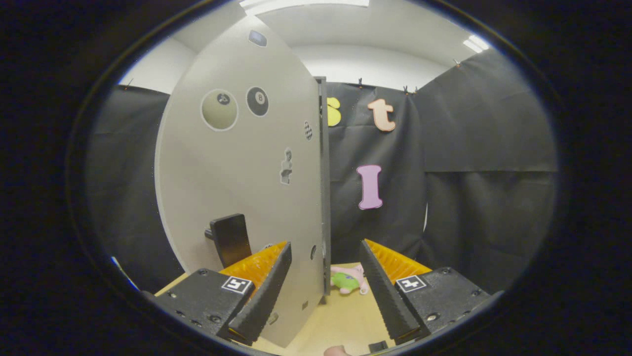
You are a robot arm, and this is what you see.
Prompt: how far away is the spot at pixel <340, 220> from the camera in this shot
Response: 38.3 in.

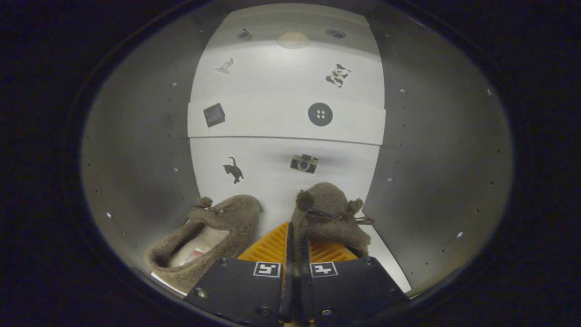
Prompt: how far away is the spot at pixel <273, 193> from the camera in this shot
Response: 10.2 in.

